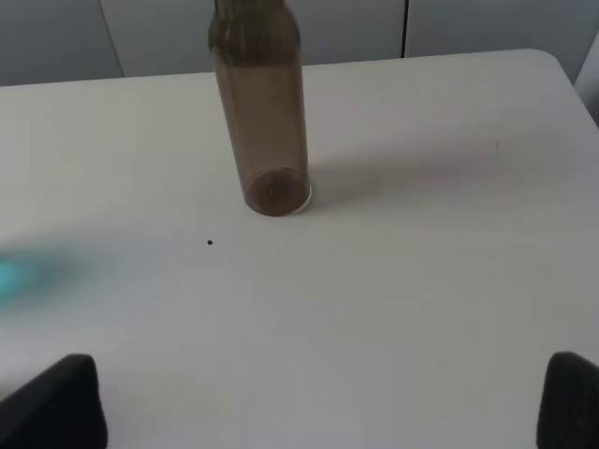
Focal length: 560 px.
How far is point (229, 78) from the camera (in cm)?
38.4
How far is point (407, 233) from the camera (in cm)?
46.8
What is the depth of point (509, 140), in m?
0.532
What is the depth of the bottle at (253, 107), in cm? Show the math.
Physical size ~ 6.0 cm
Endpoints: (224, 110), (303, 104)
Apparent size = sqrt((303 - 224)**2 + (110 - 104)**2) = 79 px
Depth = focal length * physical size / apparent size = 560 * 6.0 / 79 = 42.5 cm
